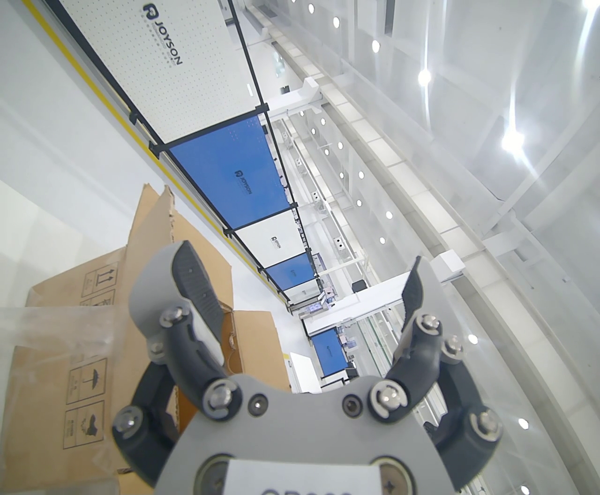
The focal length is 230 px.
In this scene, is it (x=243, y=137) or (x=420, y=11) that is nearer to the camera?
(x=243, y=137)

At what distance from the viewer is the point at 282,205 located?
11.289 ft

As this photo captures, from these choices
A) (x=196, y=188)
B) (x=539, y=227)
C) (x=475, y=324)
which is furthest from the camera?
(x=475, y=324)

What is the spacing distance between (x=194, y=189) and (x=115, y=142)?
1157 mm

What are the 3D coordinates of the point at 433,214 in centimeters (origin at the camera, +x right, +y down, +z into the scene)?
(306.5, -79.0, 533.5)

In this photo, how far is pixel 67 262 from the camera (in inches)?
13.54

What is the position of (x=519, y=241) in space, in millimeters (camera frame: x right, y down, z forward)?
(4158, -119, 4161)

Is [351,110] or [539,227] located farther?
[351,110]

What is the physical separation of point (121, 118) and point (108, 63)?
398 millimetres

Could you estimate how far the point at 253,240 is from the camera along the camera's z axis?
3917mm

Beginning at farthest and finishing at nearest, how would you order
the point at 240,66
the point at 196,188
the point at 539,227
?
the point at 539,227 > the point at 196,188 > the point at 240,66

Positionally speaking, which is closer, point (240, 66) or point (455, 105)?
point (240, 66)

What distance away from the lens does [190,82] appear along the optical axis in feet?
6.00

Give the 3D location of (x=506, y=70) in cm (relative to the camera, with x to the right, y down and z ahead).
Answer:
(314.3, -279.6, 315.2)

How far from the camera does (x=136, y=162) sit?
1.80 m

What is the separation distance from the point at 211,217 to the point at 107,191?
1733 millimetres

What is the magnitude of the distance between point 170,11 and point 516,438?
8.25 metres

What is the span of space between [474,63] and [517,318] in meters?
4.82

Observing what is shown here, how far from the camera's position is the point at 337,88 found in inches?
273.66

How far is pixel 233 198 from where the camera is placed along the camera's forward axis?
9.898 ft

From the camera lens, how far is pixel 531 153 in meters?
3.34

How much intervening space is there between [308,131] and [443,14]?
5422 mm

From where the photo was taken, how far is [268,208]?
339.7 centimetres
